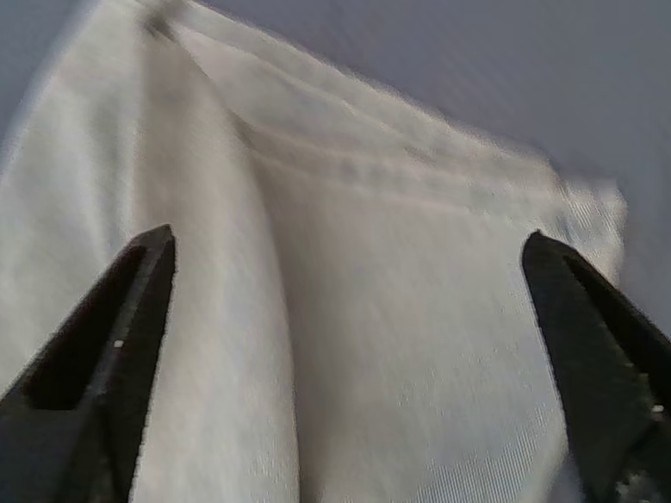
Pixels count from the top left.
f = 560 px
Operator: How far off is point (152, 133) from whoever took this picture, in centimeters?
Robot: 30.5 centimeters
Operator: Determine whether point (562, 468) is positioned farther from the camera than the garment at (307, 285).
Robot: No
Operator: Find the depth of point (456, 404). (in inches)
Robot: 9.7 inches
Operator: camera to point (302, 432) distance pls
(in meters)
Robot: 0.252 meters
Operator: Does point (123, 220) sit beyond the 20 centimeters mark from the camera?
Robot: Yes
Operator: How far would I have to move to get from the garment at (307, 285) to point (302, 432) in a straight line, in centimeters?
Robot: 7.1 centimeters
